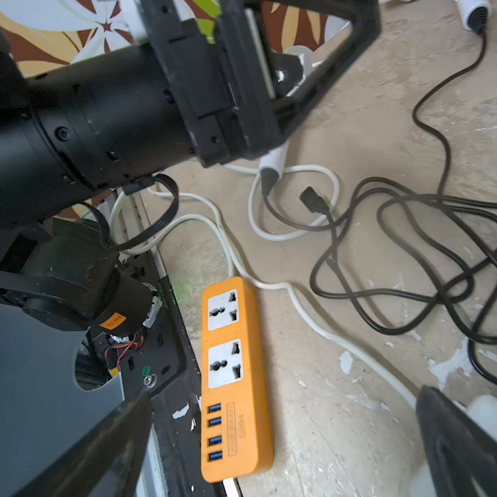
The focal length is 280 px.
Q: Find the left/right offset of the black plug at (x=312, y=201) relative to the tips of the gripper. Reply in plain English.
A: For the black plug at (x=312, y=201): 34 millimeters to the right.
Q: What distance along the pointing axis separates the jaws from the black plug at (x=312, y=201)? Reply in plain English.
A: Something like 255 millimeters.
